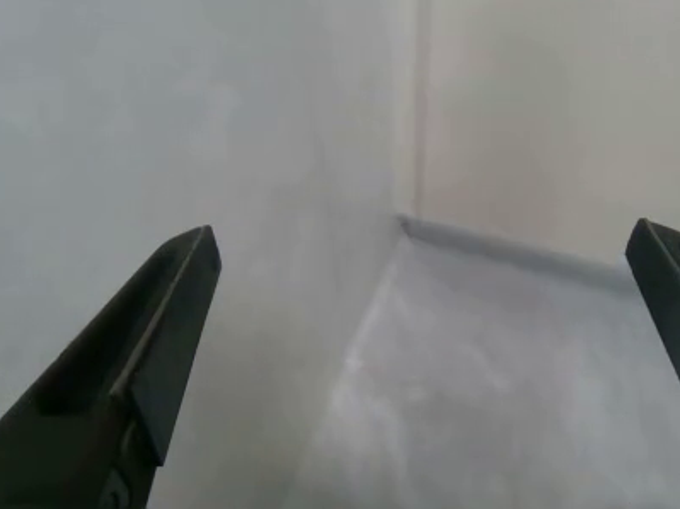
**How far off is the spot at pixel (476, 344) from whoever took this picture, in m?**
0.784 m.

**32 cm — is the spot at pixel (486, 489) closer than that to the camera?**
No.

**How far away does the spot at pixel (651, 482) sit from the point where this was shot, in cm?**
65.2 cm.

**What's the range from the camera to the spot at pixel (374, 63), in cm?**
55.5 cm.

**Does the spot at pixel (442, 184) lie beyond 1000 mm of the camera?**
No.

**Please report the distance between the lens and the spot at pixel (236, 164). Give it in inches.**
16.1 in.

